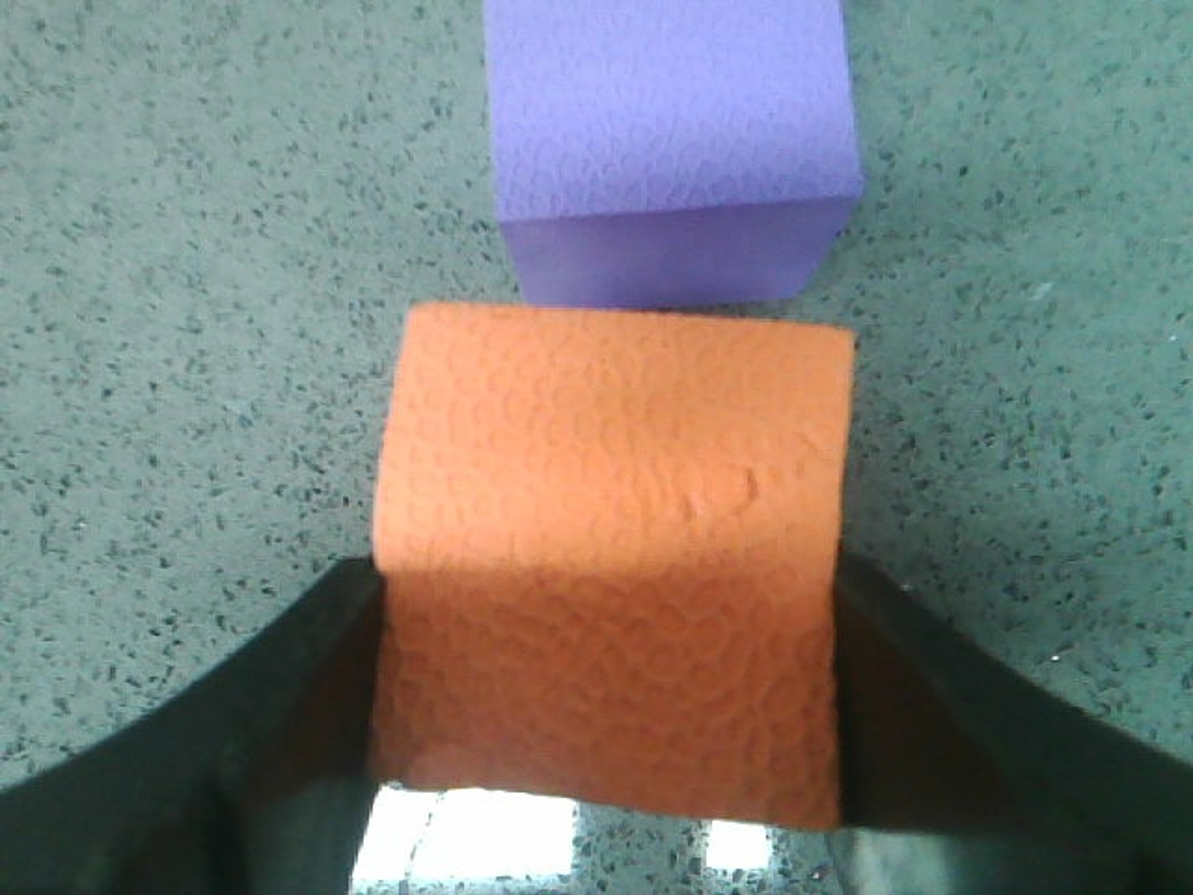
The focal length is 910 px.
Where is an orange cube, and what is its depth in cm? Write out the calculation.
Pixel: (616, 562)
Endpoints: (598, 803), (623, 311)
Apparent size = √((623 - 598)² + (803 - 311)²) = 493 px
Real size ≈ 5.7 cm
Depth = focal length × real size / apparent size = 910 × 5.7 / 493 = 10.5 cm
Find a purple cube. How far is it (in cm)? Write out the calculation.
Pixel: (662, 140)
Endpoints: (493, 153), (858, 153)
Apparent size = 858 - 493 = 365 px
Real size ≈ 6.0 cm
Depth = focal length × real size / apparent size = 910 × 6.0 / 365 = 15.0 cm
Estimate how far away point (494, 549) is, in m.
0.11
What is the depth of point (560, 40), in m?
0.15
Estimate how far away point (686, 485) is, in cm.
10.7
